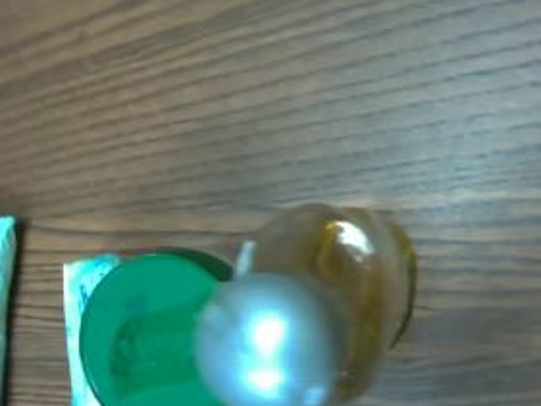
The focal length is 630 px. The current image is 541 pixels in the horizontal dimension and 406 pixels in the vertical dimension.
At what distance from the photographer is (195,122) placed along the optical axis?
31.5cm

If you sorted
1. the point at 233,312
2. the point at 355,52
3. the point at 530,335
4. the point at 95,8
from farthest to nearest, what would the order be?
the point at 95,8 > the point at 355,52 > the point at 530,335 > the point at 233,312

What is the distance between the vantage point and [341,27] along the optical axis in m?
0.29

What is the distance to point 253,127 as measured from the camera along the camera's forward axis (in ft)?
1.00

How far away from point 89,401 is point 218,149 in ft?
0.42

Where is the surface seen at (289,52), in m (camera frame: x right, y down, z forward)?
(0.010, -0.074, 0.302)

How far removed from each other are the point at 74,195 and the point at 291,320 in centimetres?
23.4

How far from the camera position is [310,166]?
0.30m

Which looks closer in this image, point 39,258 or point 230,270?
point 230,270

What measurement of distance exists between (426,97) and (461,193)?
0.152ft

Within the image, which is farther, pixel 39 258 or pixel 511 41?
pixel 39 258

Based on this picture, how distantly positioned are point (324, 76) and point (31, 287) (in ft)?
0.63

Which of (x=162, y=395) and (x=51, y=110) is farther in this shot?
(x=51, y=110)

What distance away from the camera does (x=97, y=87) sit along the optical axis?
33.3 centimetres

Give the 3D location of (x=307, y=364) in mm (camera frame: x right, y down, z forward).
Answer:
(8, 33, 129)

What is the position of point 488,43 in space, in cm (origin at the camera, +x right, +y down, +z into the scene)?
(9.8, -7.2, 27.5)

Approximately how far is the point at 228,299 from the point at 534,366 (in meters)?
0.18

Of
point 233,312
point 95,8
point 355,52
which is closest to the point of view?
point 233,312

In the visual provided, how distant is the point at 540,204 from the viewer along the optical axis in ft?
0.88

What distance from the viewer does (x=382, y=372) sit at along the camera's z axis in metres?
0.28

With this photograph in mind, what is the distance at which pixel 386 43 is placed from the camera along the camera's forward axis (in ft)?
0.95

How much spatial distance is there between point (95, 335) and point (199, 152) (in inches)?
4.48

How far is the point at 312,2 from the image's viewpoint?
300 mm
